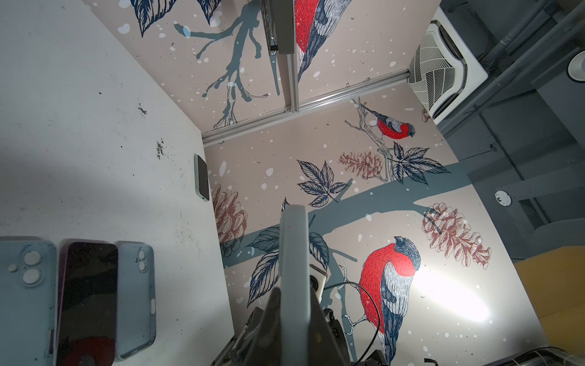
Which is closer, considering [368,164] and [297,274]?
[297,274]

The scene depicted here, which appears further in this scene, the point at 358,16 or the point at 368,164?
the point at 368,164

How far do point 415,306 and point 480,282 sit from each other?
0.23m

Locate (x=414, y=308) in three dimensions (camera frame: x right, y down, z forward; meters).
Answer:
(0.403, 0.399, 0.673)

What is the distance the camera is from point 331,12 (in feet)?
1.98

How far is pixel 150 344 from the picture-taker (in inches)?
12.96

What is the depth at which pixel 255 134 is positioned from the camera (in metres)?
0.91

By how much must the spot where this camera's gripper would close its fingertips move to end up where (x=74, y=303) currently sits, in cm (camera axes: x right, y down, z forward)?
(-25.4, 8.7, 14.8)

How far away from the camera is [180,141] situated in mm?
650

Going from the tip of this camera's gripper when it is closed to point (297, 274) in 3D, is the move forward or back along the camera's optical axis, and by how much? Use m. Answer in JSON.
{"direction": "back", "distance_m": 0.019}

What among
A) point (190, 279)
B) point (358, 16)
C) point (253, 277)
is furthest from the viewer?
point (253, 277)

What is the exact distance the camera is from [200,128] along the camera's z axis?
863mm

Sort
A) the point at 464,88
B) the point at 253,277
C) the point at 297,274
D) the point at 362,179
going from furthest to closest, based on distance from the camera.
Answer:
the point at 464,88 > the point at 362,179 > the point at 253,277 > the point at 297,274

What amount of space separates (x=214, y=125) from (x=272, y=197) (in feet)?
1.24

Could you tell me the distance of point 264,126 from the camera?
0.91m

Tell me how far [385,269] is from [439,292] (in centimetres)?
17.8

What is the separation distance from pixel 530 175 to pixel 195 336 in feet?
11.30

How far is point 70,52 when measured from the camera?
34.1 centimetres

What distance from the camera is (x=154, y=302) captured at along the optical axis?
14.07 inches

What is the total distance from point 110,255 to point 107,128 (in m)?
0.22

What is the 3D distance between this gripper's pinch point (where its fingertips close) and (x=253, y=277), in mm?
720

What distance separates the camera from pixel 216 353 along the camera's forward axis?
515 millimetres

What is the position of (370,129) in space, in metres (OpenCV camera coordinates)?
(0.330, -0.190, 0.859)

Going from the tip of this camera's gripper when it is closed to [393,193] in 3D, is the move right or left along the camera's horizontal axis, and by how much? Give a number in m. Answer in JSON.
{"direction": "right", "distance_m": 0.382}

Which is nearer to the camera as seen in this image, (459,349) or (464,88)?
(459,349)

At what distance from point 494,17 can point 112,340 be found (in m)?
2.86

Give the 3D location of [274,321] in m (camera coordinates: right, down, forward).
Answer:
(-0.006, 0.046, 0.071)
